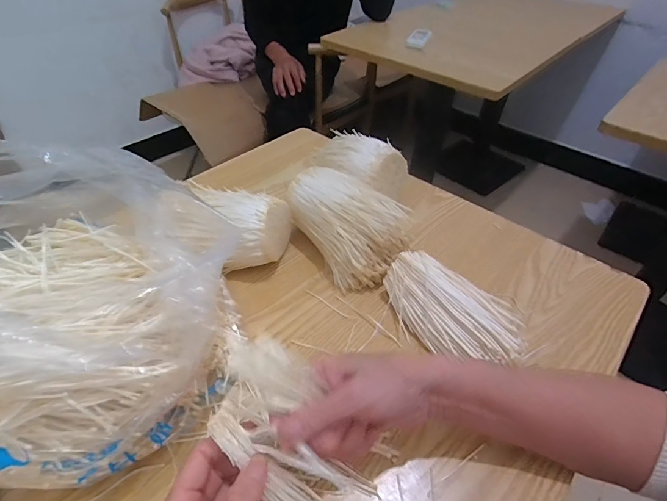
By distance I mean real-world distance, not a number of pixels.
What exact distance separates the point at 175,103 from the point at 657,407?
1.74 meters

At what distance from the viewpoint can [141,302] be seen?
0.30m

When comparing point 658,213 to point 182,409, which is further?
point 658,213

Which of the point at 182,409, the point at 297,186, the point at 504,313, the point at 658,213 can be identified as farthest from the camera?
the point at 658,213

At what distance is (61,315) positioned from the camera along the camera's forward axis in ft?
0.88

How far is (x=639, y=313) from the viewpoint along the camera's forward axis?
0.44 metres

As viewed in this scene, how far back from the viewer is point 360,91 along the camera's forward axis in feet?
5.85

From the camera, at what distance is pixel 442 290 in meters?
0.38

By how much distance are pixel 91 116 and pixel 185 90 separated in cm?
82.9

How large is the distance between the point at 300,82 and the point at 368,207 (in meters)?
1.05

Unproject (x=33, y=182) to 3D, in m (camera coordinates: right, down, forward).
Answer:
(-0.246, -0.056, 0.309)

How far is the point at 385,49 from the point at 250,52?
2.632 feet

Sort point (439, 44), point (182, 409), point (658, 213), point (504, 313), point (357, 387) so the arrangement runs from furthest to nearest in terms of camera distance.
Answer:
point (658, 213)
point (439, 44)
point (504, 313)
point (182, 409)
point (357, 387)

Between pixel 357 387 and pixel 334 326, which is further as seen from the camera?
pixel 334 326

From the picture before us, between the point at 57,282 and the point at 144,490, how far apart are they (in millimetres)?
176

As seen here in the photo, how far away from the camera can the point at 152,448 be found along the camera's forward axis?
0.952 feet

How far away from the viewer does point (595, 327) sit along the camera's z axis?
1.364 feet

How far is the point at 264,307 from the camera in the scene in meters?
0.43

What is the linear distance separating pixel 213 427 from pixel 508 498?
0.23m

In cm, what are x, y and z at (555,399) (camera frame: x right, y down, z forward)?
(16.5, 11.0, 28.0)

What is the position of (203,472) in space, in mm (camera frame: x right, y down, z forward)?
(-87, 148, 251)

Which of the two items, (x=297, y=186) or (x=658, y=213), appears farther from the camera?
(x=658, y=213)

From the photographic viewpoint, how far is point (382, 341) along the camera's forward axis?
392 mm
